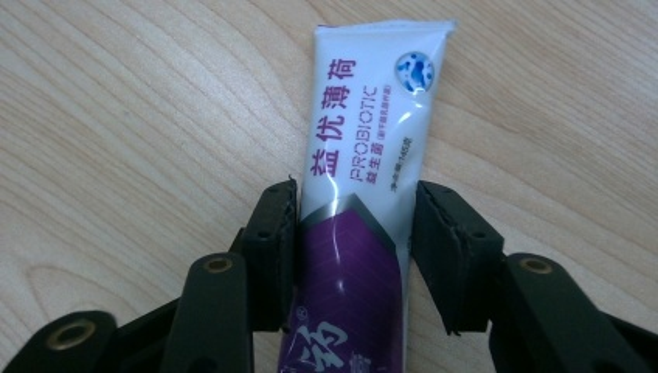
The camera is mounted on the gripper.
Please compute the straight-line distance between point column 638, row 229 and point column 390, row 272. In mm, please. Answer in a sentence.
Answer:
distance from point column 638, row 229 to point column 390, row 272 is roughly 96 mm
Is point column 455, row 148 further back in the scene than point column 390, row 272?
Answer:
Yes
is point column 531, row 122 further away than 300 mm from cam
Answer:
No
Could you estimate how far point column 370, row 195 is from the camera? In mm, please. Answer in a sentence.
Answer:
From the look of it, point column 370, row 195 is 92 mm from the camera.
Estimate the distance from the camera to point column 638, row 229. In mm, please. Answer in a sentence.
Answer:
The range from the camera to point column 638, row 229 is 112 mm.
